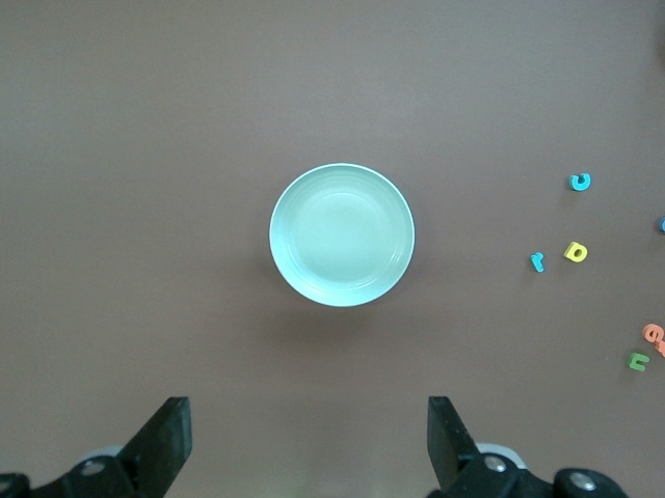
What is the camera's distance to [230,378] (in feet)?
2.042

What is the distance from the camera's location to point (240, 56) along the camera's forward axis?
531mm

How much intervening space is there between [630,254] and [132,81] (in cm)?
73.2

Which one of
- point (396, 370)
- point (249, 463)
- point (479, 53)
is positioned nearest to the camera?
point (479, 53)

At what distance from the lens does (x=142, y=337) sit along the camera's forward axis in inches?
24.23

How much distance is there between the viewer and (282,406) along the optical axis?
628 millimetres

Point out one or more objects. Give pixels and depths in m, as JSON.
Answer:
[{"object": "green plate", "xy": [341, 236], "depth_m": 0.569}]

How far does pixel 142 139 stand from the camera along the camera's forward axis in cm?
55.8

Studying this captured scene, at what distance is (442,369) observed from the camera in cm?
60.7

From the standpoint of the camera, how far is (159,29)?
529 mm

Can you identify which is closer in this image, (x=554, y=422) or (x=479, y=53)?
(x=479, y=53)

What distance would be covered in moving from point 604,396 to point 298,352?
470 mm

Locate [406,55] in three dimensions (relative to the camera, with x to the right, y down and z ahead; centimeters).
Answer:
(9.3, -25.9, 52.4)

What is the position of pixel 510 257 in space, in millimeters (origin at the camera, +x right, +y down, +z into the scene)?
(249, 6, 571)

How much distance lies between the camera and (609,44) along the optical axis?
512 millimetres

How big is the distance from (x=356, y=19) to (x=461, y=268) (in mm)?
364

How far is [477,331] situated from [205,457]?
0.479 m

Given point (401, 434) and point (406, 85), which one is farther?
point (401, 434)
